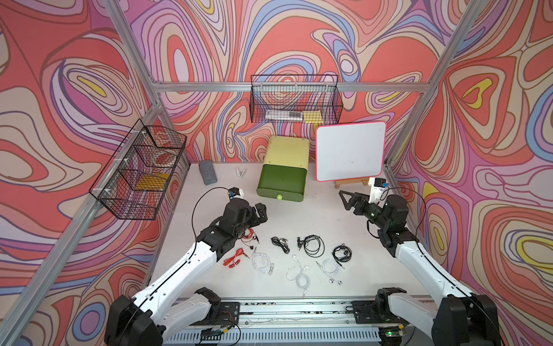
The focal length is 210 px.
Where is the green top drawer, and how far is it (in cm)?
(283, 182), 94.0 cm
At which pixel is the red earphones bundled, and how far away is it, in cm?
(240, 251), 88.4 cm
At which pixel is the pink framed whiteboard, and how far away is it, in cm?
(348, 151), 102.7 cm
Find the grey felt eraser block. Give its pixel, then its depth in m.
(206, 167), 1.166 m
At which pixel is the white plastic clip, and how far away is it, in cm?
(239, 174), 114.2 cm
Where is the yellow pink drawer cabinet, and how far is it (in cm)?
(283, 150), 97.3 cm
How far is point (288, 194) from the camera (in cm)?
85.5
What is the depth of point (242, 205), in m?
0.601
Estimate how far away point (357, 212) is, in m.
0.725
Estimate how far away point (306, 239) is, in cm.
91.8
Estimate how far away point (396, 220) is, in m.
0.623
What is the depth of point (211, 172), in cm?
114.7
